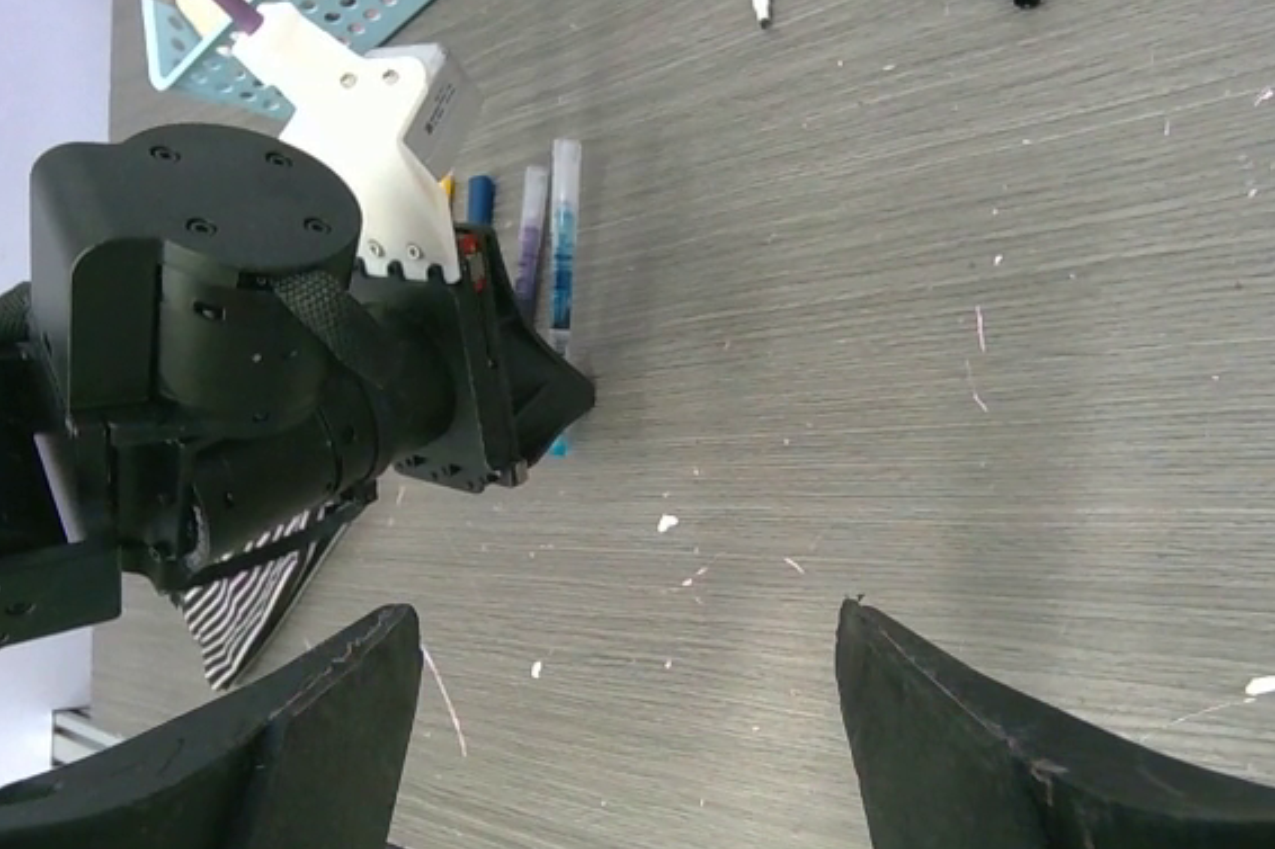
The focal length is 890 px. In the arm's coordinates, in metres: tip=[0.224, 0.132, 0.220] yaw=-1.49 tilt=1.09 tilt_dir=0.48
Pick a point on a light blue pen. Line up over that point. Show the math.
Light blue pen: pixel (566, 149)
Spot straight below the gripper: (972, 597)
Error right in the image ≈ -0.183 m
Error up in the image ≈ 0.218 m
Image right, in the arm's axes = (cos(yaw), sin(yaw)) = (cos(-1.49), sin(-1.49)) = (0.081, -0.997)
Image up, in the arm's axes = (-sin(yaw), cos(yaw)) = (0.997, 0.081)
Move = error right × image right + error up × image up = -0.183 × (0.081, -0.997) + 0.218 × (0.997, 0.081) = (0.203, 0.200) m
Goal = tip + move = (0.224, 0.132) + (0.203, 0.200) = (0.427, 0.332) m
Distance to move = √(0.203² + 0.200²) = 0.285 m
Lined up before the move (within 0.02 m)? 0.285 ≥ 0.02, so no
